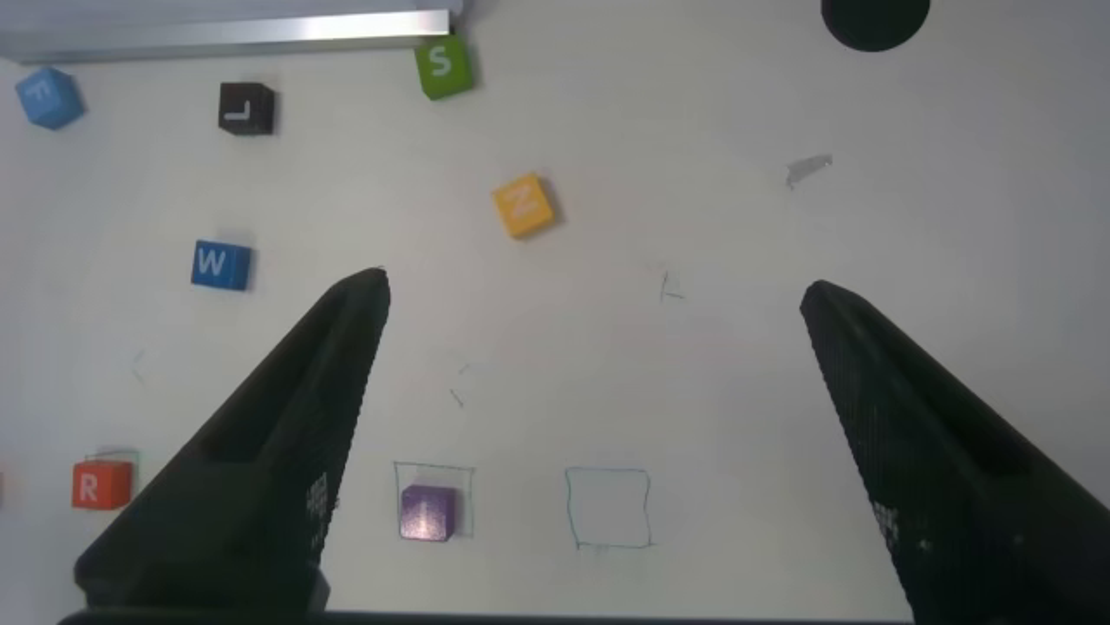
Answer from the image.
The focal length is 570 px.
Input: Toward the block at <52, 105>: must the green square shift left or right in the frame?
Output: left
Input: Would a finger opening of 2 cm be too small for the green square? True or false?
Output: true
